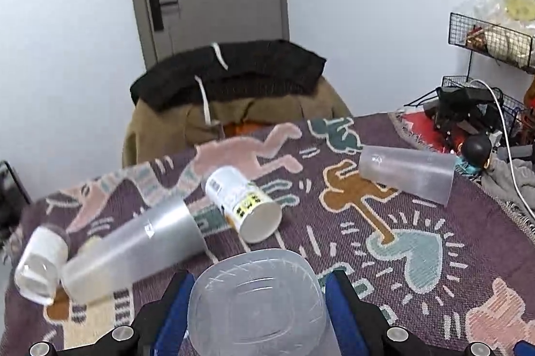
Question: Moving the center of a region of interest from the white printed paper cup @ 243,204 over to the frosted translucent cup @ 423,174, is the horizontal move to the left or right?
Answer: right

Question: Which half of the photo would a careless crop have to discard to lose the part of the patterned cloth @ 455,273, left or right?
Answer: right

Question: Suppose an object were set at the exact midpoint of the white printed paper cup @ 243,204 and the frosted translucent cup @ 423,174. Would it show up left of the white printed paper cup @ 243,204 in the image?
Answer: no

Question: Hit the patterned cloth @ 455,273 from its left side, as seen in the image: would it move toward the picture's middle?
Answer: no

